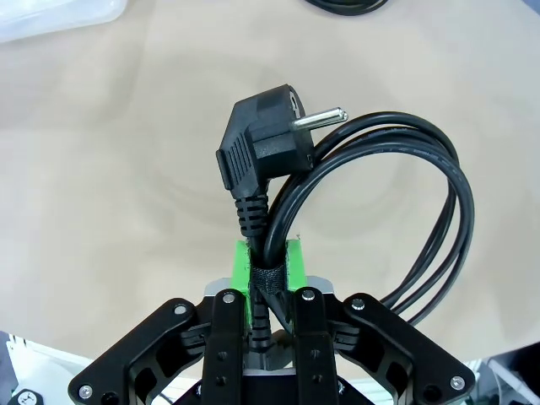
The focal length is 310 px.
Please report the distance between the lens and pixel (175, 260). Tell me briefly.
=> The camera is 0.29m from pixel (175, 260).
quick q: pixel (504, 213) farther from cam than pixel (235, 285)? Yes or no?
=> yes
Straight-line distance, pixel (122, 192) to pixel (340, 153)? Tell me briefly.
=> About 0.22m, straight-line.
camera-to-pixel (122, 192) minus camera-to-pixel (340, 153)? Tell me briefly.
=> It's 0.14m farther away.
